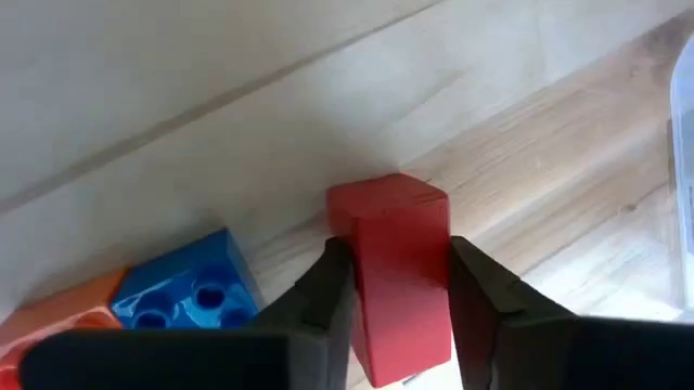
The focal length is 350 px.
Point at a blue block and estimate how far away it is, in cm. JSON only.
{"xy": [184, 291], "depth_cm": 9.2}
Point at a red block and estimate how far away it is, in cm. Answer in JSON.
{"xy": [386, 210], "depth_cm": 9.2}
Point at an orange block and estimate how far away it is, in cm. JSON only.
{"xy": [76, 309], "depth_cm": 9.0}
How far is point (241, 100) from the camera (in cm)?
10.0
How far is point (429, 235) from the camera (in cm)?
9.7
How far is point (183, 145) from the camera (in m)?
0.10
